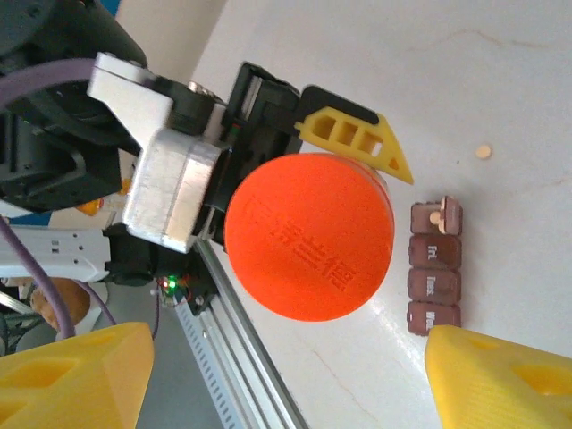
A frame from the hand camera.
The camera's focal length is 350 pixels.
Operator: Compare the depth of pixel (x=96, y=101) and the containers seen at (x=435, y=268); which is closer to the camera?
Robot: pixel (x=96, y=101)
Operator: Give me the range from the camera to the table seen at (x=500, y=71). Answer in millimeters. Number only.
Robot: 291
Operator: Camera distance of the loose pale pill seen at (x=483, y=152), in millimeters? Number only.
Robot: 294
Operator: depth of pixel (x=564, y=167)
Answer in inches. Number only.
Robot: 10.1
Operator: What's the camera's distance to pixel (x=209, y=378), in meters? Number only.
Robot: 0.532
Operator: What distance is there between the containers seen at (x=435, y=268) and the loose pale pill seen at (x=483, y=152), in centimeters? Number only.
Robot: 10.6
